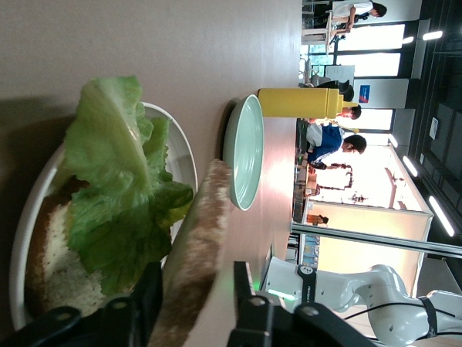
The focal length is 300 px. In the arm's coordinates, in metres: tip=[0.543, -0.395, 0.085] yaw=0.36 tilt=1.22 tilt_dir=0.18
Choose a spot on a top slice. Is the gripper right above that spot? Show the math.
Top slice: at (200, 239)
Spot straight below the gripper: (111, 258)
Offset right in the picture ≈ -0.001 m
Offset up in the picture ≈ 0.025 m
Picture right, in the arm's axes = (cos(yaw), sin(yaw)) = (cos(0.36), sin(0.36)) = (0.936, 0.352)
Picture up, in the arm's axes = (-sin(yaw), cos(yaw)) = (-0.352, 0.936)
Move = offset right × picture right + offset up × picture up = -0.001 × (0.936, 0.352) + 0.025 × (-0.352, 0.936) = (-0.010, 0.023) m
New position = tip + move = (0.543, -0.395) + (-0.010, 0.023) = (0.533, -0.372) m
Distance to move = √((-0.010)² + 0.023²) = 0.025 m
Lined up (within 0.02 m)? 0.025 ≥ 0.02, so no
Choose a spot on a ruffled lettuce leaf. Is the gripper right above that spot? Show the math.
Ruffled lettuce leaf: at (116, 200)
Spot straight below the gripper: (111, 258)
Offset right in the picture ≈ 0.012 m
Offset up in the picture ≈ 0.034 m
Picture right, in the arm's axes = (cos(yaw), sin(yaw)) = (cos(0.36), sin(0.36)) = (0.936, 0.352)
Picture up, in the arm's axes = (-sin(yaw), cos(yaw)) = (-0.352, 0.936)
Move = offset right × picture right + offset up × picture up = 0.012 × (0.936, 0.352) + 0.034 × (-0.352, 0.936) = (-0.001, 0.036) m
New position = tip + move = (0.543, -0.395) + (-0.001, 0.036) = (0.542, -0.359) m
Distance to move = √((-0.001)² + 0.036²) = 0.036 m
Lined up (within 0.02 m)? 0.036 ≥ 0.02, so no
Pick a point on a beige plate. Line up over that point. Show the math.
Beige plate: at (185, 150)
Spot straight below the gripper: (111, 258)
Offset right in the picture ≈ 0.126 m
Offset up in the picture ≈ 0.042 m
Picture right, in the arm's axes = (cos(yaw), sin(yaw)) = (cos(0.36), sin(0.36)) = (0.936, 0.352)
Picture up, in the arm's axes = (-sin(yaw), cos(yaw)) = (-0.352, 0.936)
Move = offset right × picture right + offset up × picture up = 0.126 × (0.936, 0.352) + 0.042 × (-0.352, 0.936) = (0.103, 0.084) m
New position = tip + move = (0.543, -0.395) + (0.103, 0.084) = (0.646, -0.311) m
Distance to move = √(0.103² + 0.084²) = 0.133 m
Lined up before the move (within 0.02 m)? 0.133 ≥ 0.02, so no
